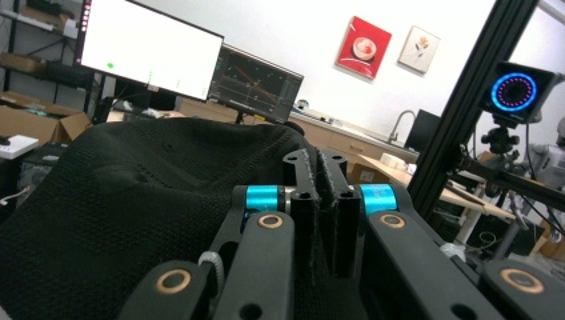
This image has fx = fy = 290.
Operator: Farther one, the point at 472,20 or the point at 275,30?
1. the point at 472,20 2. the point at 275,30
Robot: 1
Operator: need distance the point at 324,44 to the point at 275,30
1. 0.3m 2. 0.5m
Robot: 2
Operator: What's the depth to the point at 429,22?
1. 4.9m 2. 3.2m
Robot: 2
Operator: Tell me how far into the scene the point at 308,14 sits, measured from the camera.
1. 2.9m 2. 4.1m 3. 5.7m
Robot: 1
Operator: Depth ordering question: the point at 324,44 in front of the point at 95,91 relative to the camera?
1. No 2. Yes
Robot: 1
